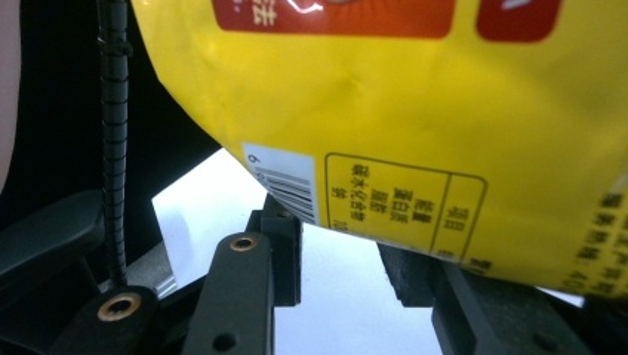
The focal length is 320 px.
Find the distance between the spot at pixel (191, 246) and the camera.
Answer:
328 millimeters
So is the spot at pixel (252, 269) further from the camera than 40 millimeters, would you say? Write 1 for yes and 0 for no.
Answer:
1
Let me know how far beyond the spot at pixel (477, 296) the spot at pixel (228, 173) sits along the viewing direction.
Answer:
338 millimeters
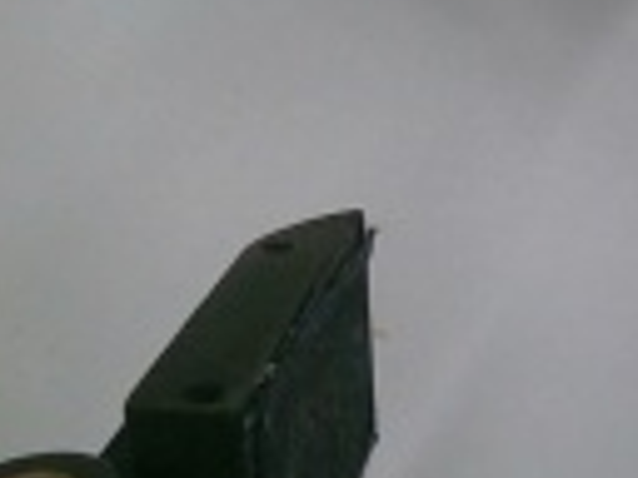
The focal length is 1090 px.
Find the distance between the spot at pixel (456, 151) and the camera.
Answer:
194 millimeters
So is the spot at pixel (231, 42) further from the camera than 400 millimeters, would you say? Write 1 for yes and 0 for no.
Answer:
0
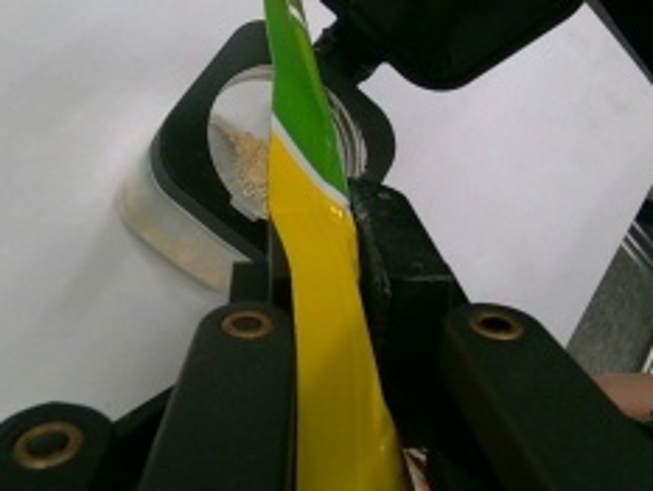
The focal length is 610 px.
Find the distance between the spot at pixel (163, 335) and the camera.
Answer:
256 millimeters
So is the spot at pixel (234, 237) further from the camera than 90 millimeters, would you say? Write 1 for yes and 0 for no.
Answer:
1
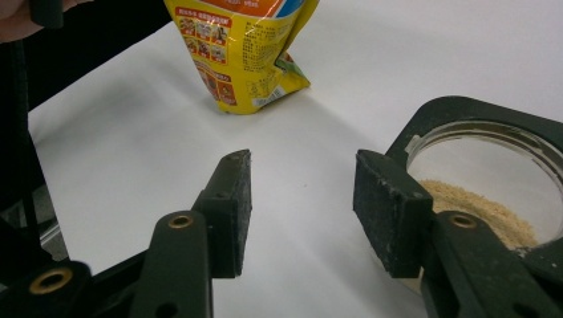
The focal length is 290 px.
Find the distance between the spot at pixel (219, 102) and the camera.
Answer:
279 millimeters
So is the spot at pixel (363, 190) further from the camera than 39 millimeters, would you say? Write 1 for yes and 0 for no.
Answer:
1
